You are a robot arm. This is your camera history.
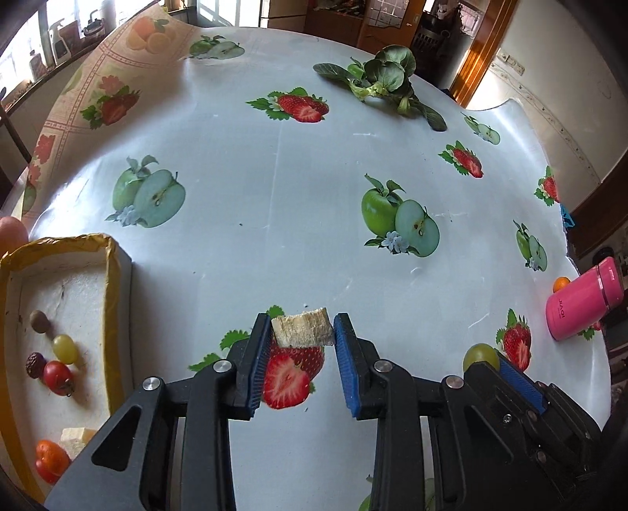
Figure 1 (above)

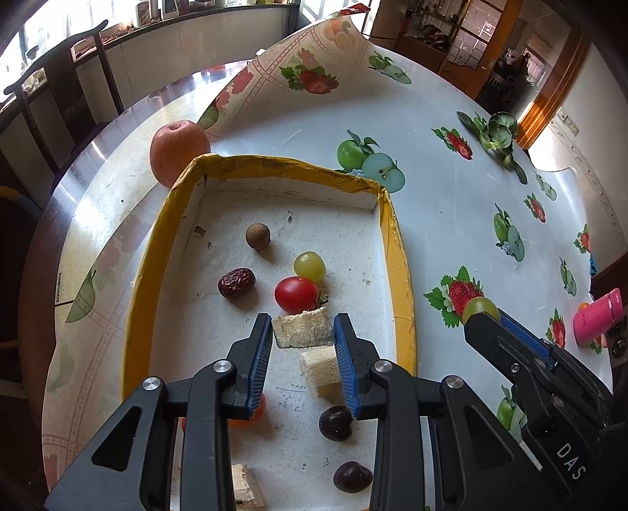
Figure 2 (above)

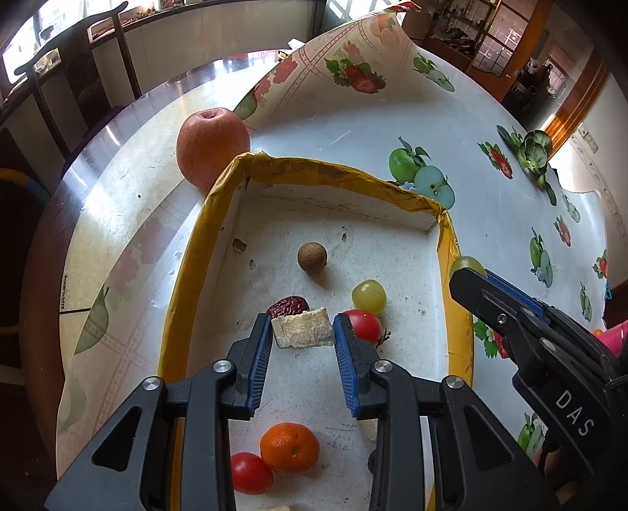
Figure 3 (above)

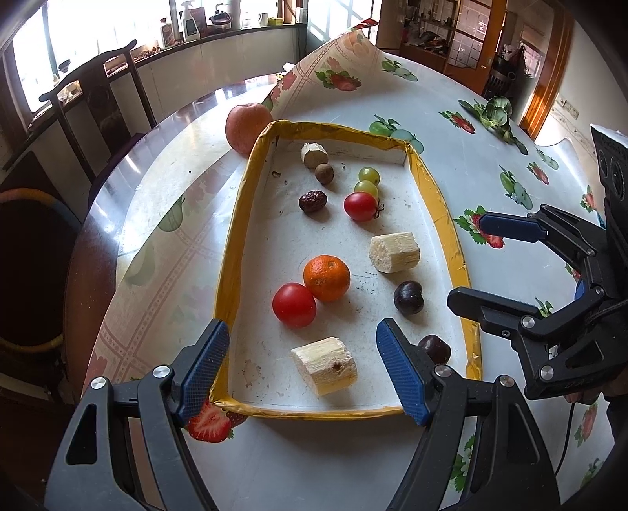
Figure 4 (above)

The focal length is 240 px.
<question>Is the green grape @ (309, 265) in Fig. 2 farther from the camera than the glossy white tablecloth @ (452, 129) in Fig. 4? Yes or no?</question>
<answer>no</answer>
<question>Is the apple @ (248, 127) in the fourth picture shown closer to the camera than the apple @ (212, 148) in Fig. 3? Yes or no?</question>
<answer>no</answer>
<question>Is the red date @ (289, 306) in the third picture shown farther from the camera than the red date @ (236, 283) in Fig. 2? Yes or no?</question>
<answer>no</answer>
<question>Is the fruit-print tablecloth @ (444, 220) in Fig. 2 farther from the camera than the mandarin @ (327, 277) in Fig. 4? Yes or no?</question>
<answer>yes</answer>
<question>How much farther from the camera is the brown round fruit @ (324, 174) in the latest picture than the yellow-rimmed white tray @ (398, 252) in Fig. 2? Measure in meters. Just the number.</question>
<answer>0.063</answer>
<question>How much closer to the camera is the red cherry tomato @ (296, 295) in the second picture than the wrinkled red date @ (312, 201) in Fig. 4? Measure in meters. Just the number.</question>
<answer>0.059</answer>
